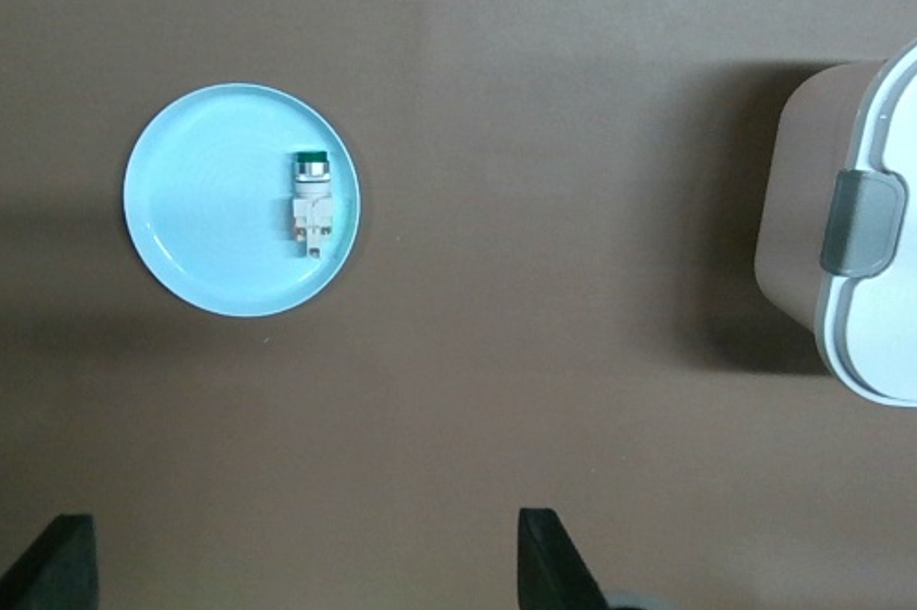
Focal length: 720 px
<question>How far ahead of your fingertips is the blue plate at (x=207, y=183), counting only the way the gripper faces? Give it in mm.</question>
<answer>418 millimeters in the pointing direction.</answer>
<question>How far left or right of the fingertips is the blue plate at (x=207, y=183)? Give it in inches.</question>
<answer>4.3 inches left or so.</answer>
